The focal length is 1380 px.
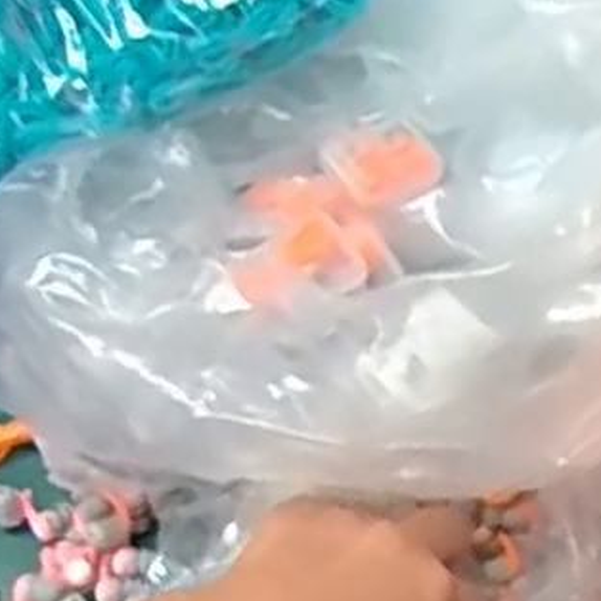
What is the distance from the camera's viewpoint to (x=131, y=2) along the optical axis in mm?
607

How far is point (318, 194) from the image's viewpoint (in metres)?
0.58

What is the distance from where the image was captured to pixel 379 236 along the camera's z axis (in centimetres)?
55.6

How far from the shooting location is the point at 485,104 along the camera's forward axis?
0.60 meters

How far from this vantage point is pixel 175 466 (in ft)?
1.65

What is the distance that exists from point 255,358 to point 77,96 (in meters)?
0.18

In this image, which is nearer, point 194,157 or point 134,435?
point 134,435

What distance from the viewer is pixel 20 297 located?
50.9 cm

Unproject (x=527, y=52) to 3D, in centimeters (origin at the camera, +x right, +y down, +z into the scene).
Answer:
(9.4, -10.3, 56.9)

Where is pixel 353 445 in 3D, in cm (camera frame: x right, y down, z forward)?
(1.7, 4.7, 45.0)

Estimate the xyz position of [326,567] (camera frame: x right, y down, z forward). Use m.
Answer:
(0.009, 0.090, 0.463)

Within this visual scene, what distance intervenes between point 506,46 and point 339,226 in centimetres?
10.8

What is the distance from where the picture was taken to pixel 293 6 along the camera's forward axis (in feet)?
1.98

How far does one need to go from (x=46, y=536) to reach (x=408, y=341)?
7.90 inches

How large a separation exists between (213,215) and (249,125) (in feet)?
0.21

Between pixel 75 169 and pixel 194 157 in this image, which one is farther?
pixel 194 157

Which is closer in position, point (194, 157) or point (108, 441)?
point (108, 441)

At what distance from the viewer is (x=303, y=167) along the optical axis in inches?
23.12

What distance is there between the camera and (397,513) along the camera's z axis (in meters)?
0.52

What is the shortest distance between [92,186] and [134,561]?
0.513ft

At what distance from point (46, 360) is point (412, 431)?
0.477 ft
